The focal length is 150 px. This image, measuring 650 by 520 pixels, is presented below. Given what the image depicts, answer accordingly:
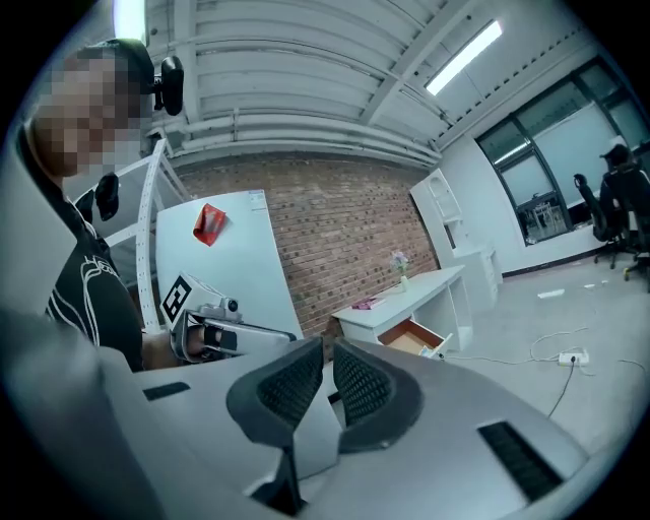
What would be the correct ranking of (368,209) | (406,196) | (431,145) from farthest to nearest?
(431,145) > (406,196) > (368,209)

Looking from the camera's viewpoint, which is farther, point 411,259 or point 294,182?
point 411,259

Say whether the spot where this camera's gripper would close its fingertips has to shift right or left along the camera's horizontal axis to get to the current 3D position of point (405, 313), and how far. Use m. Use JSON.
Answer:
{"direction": "right", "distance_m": 0.505}

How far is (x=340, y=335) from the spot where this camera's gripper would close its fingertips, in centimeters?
138.6

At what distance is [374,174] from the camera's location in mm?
2035

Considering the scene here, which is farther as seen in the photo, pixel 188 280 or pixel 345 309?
pixel 345 309

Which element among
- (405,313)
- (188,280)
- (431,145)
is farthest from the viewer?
(431,145)

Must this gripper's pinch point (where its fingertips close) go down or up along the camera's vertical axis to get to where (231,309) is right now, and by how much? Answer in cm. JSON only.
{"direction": "down", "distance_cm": 2.6}

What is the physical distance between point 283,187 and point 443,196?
2.072m

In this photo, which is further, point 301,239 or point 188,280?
point 301,239

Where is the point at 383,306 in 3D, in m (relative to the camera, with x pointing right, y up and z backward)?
(0.411, -0.340, -1.040)

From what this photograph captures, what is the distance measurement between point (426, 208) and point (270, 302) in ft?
7.873

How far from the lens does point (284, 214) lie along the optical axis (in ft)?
4.634

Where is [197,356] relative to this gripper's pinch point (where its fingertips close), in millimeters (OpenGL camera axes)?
(-157, -72, -34)

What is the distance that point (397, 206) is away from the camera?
2.031m

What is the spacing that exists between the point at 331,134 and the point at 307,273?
1.663m

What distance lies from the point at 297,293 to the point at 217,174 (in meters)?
1.455

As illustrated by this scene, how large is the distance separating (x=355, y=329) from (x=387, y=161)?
266.1 centimetres

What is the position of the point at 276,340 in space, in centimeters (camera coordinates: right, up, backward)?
(-5.2, -8.6, -14.6)

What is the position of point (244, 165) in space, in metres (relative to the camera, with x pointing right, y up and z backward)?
(-0.887, 1.018, -1.385)

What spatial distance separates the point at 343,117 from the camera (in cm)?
167.6

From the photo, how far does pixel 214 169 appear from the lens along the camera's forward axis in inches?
49.67

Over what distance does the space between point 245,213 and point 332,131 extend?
1727mm

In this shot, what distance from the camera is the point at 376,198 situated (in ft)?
6.246

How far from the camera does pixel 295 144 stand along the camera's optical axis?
1.512m

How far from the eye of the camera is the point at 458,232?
7.271 ft

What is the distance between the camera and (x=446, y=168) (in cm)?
247.2
